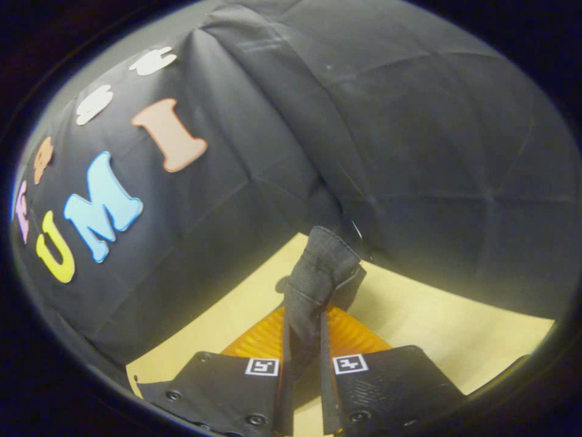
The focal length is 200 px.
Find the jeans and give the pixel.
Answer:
(317, 273)

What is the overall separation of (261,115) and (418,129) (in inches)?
19.13

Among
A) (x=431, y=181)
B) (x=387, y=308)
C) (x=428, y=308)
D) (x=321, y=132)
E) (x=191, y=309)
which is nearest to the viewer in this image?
(x=428, y=308)

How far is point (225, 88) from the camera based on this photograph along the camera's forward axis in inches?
19.76

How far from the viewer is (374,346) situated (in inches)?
2.54

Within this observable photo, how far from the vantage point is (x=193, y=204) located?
1.853ft

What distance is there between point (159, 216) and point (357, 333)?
62.4 centimetres

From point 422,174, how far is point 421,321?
34.3 centimetres

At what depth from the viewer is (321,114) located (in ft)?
1.451

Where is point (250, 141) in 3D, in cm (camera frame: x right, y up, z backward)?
(-14.0, 29.4, -59.2)

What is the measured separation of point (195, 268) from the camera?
572 mm

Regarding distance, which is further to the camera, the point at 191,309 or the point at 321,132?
the point at 191,309

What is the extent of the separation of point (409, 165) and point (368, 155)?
112mm

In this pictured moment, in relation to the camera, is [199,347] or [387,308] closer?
[387,308]

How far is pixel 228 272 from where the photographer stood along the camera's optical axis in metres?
0.631

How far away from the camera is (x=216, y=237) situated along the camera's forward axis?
0.607 metres

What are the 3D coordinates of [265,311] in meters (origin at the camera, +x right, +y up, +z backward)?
(-0.057, -0.226, -0.373)

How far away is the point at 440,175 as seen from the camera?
315 millimetres
